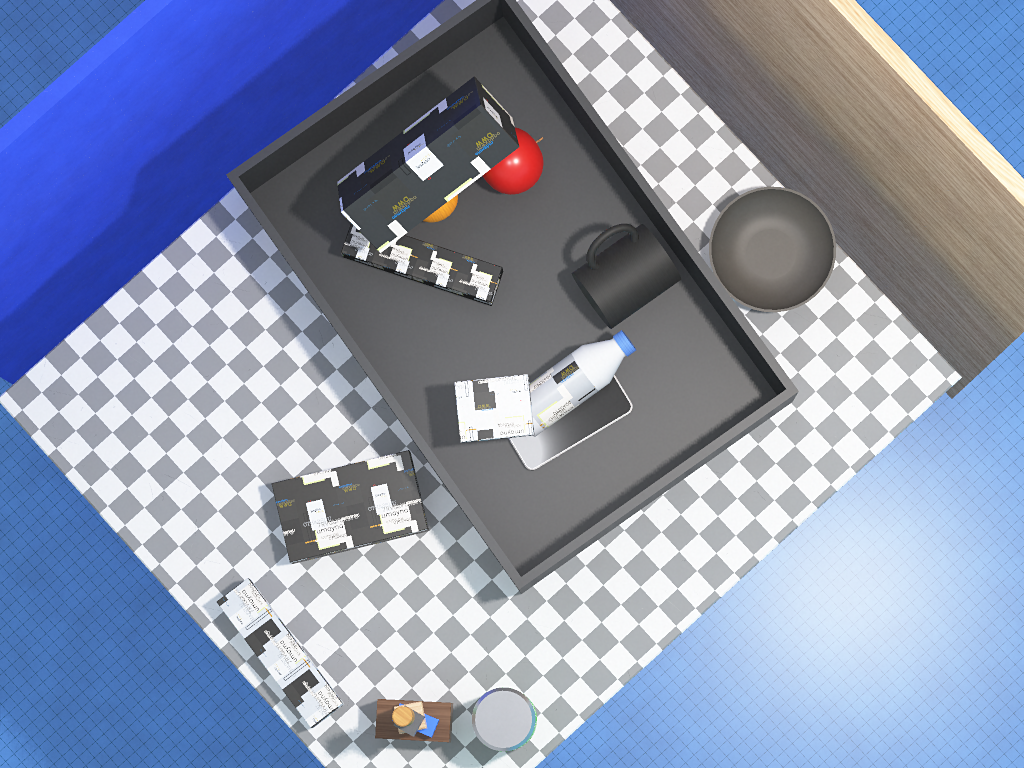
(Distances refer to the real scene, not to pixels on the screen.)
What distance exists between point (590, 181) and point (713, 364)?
0.882 feet

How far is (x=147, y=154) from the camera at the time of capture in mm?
3867

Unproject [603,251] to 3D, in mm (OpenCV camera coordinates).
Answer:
(109, -158, 3707)

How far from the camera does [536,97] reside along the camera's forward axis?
3.785 metres

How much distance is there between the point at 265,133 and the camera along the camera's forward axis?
423.9 centimetres

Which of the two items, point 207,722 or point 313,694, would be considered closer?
point 313,694

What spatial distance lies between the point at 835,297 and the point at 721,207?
0.176 metres

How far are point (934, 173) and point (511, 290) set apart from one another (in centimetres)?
58.3

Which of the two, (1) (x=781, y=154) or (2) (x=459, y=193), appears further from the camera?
(1) (x=781, y=154)

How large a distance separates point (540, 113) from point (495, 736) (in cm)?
76.4

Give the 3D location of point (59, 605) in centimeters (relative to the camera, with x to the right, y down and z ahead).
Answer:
(-64.3, 31.5, 440.6)

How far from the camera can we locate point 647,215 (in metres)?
3.762

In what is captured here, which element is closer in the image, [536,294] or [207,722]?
[536,294]

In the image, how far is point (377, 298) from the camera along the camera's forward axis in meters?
3.763

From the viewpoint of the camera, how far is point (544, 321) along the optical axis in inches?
147.80

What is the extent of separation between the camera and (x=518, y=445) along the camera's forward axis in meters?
3.730

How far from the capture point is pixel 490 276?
3722 millimetres
